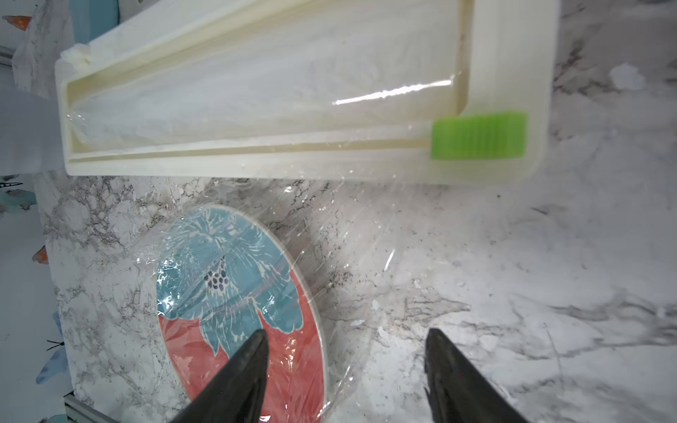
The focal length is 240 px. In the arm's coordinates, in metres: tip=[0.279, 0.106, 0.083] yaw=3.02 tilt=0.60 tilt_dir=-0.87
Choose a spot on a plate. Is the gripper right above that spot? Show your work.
Plate: at (231, 285)
Where the gripper would land: (391, 280)
Gap right in the picture ≈ -0.148 m
Gap up in the picture ≈ -0.026 m
Picture right, in the arm's axes = (cos(yaw), sin(yaw)) = (cos(3.02), sin(3.02)) = (-0.993, 0.121)
Picture up, in the arm's axes = (-sin(yaw), cos(yaw)) = (-0.121, -0.993)
Move = gap right × picture right + gap up × picture up = -0.148 × (-0.993, 0.121) + (-0.026) × (-0.121, -0.993) = (0.150, 0.008) m
Goal = tip + move = (0.279, 0.106) + (0.150, 0.008) = (0.429, 0.114) m
Distance to move = √(0.150² + 0.008²) = 0.150 m
Lined up (within 0.02 m)? 0.150 ≥ 0.02, so no
